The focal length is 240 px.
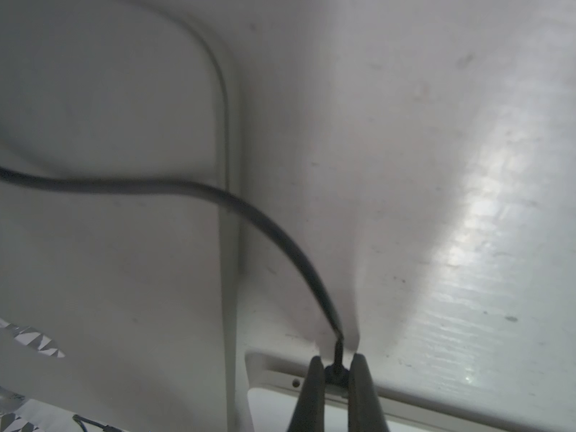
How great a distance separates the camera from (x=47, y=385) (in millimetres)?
186

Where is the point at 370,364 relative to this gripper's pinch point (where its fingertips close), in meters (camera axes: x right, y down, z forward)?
(0.017, 0.005, 0.006)

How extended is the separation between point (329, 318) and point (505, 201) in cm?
6.3

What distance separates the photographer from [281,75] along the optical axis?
51mm

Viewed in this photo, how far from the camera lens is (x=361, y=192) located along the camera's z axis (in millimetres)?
59

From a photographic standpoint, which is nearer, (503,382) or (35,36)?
(35,36)

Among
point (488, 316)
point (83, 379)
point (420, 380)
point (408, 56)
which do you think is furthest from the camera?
point (83, 379)

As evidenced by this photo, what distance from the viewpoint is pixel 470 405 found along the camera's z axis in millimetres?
91

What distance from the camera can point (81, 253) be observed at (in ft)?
0.291

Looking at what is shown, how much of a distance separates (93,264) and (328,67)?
0.093 m

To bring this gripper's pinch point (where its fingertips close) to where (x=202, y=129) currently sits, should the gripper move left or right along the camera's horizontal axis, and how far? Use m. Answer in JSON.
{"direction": "left", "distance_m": 0.036}

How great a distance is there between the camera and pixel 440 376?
0.087 meters

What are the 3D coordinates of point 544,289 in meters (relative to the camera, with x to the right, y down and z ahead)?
(0.068, 0.018, 0.055)

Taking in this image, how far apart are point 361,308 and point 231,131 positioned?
0.066 m

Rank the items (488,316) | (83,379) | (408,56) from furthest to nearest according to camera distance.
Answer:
(83,379) → (488,316) → (408,56)

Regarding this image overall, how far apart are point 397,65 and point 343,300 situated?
66 millimetres

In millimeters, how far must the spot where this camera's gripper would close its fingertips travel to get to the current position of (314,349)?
12

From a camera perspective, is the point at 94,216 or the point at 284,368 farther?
the point at 284,368

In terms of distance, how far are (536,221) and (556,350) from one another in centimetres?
5.0

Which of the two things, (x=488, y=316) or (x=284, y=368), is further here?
(x=284, y=368)

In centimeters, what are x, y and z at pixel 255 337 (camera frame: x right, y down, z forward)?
(-1.3, 5.0, 10.9)

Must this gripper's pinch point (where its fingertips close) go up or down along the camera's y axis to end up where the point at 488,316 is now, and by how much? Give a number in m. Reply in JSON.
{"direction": "up", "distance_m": 0.025}

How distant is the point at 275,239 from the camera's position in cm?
7.3

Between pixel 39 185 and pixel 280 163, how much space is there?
2.65 inches

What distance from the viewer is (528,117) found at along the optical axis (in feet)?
0.128

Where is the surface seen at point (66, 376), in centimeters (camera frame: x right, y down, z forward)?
(-13.3, 9.1, 16.6)

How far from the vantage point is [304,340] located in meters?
0.100
